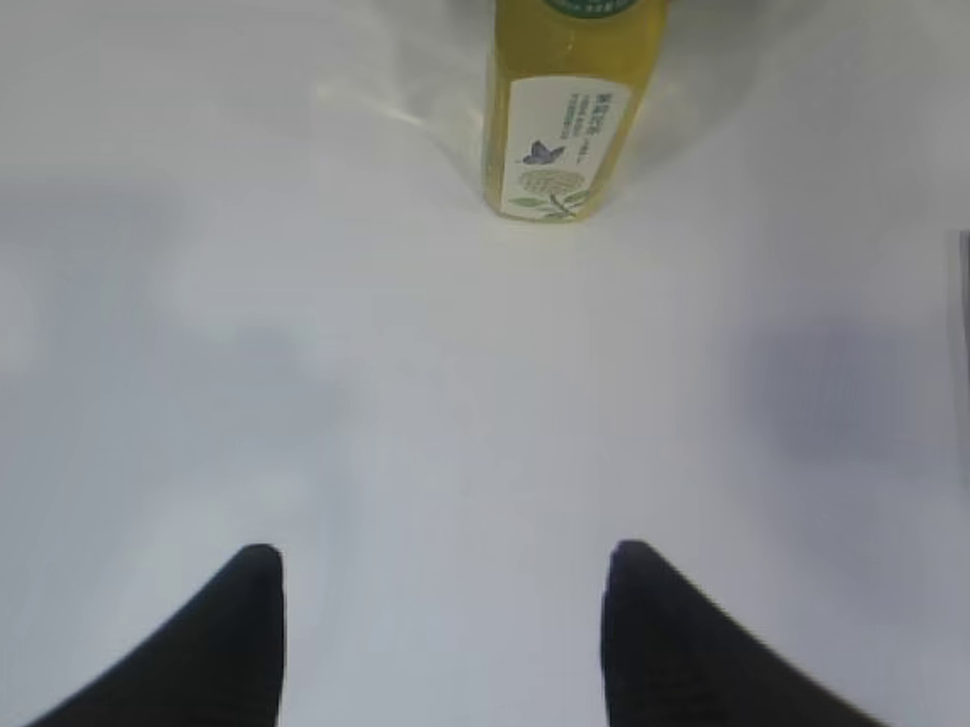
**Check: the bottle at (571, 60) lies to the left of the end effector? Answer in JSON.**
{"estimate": false}

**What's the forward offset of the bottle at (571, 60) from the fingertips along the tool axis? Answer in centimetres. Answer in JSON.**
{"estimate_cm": 21.1}

